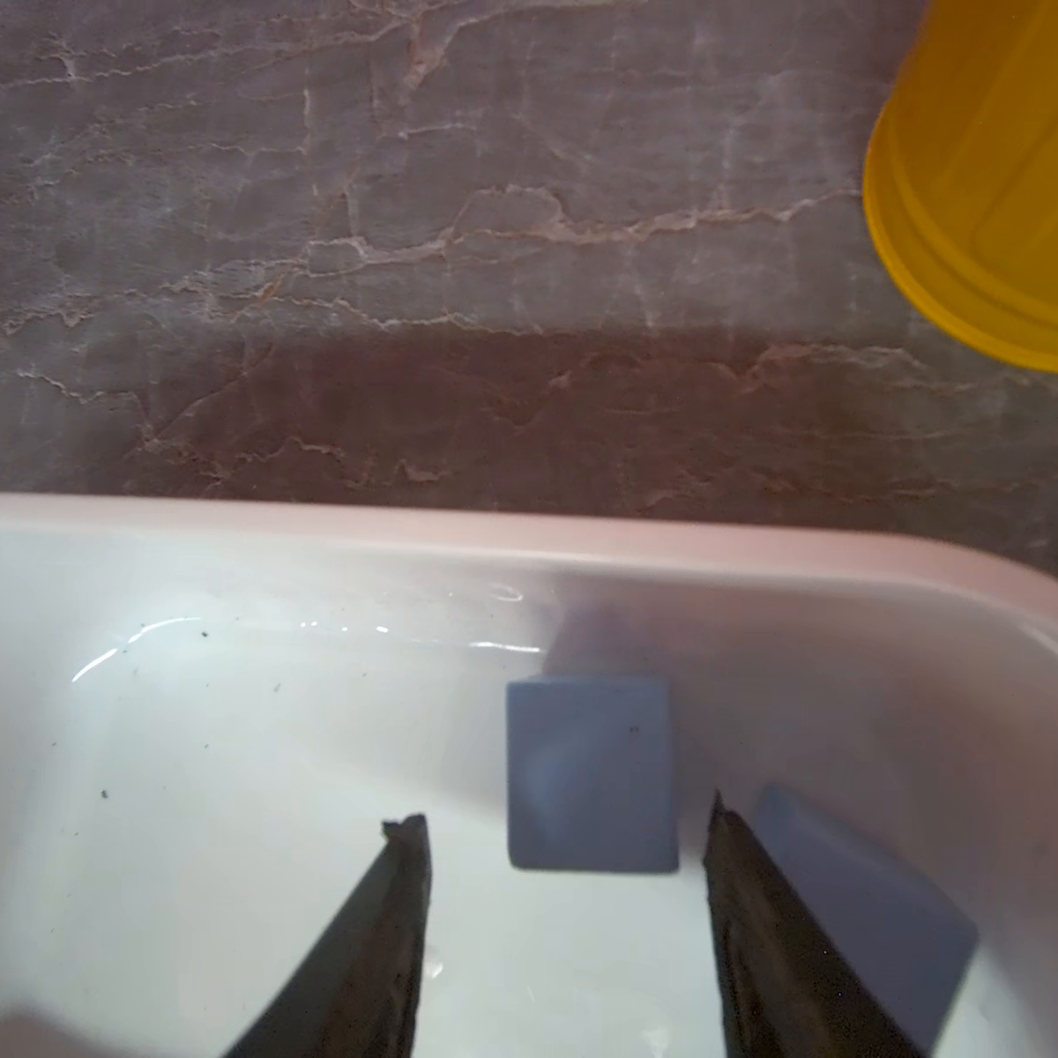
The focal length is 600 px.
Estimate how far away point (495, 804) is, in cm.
13.3
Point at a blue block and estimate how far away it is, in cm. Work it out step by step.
Location: (587, 725)
Endpoints: (507, 774), (672, 774)
Apparent size = 672 − 507 = 165 px
True size ≈ 2.9 cm
Distance = focal length × true size ÷ apparent size = 600 × 2.9 ÷ 165 = 10.5 cm
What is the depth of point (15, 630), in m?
0.137
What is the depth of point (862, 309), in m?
0.143
